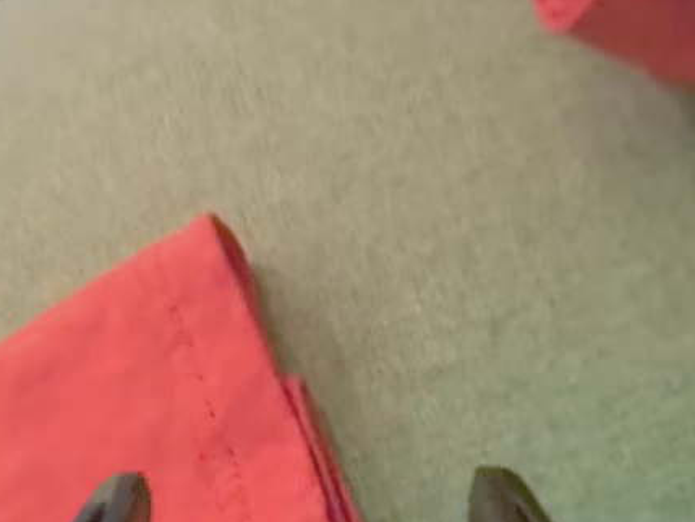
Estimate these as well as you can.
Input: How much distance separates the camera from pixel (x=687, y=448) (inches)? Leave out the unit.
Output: 4.3
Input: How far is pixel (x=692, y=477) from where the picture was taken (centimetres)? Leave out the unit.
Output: 10.6
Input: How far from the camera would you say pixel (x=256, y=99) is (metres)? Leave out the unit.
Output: 0.191
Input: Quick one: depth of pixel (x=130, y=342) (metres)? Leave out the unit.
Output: 0.143
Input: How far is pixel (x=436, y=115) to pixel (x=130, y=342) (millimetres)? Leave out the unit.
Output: 75
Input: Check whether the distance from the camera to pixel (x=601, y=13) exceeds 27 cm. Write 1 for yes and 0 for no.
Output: 0
